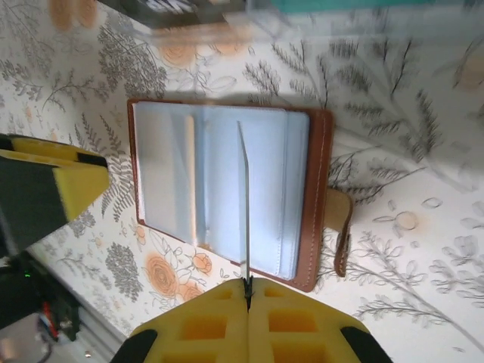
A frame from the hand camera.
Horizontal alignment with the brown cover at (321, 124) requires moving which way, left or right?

Right for the brown cover at (321, 124).

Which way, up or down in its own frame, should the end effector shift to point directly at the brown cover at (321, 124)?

You'd move up.

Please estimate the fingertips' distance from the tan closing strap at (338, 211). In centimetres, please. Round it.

Estimated at 8 centimetres.

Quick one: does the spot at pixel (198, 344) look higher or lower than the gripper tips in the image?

The spot at pixel (198, 344) is lower in the image.

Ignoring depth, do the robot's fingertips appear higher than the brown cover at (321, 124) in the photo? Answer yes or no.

No.

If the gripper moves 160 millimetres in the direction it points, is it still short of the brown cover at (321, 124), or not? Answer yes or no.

no

